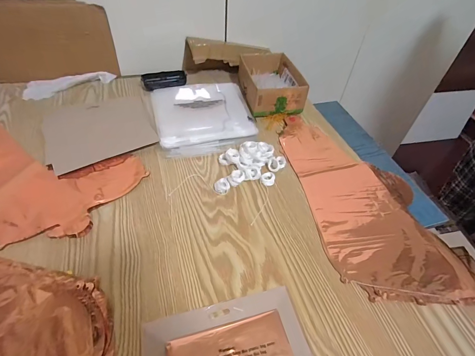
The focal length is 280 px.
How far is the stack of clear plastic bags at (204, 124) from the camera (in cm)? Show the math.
Opposite edges: (153, 119), (254, 120)
Real span ≈ 23.4 cm
Span in the image = √((254 - 153)² + (120 - 119)²) = 101 px
Distance from the camera = focal length × real span / span in the image = 280 × 23.4 / 101 = 64.9 cm
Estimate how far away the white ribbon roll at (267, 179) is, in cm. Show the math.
Opposite edges: (260, 179), (275, 179)
Real span ≈ 2.8 cm
Span in the image = 275 - 260 = 15 px
Distance from the camera = focal length × real span / span in the image = 280 × 2.8 / 15 = 52.3 cm
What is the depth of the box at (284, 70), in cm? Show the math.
Opposite edges: (240, 84), (309, 85)
Real span ≈ 17.3 cm
Span in the image = √((309 - 240)² + (85 - 84)²) = 69 px
Distance from the camera = focal length × real span / span in the image = 280 × 17.3 / 69 = 70.2 cm
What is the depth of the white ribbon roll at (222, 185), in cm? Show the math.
Opposite edges: (222, 177), (222, 194)
Real span ≈ 3.0 cm
Span in the image = 194 - 177 = 17 px
Distance from the camera = focal length × real span / span in the image = 280 × 3.0 / 17 = 49.4 cm
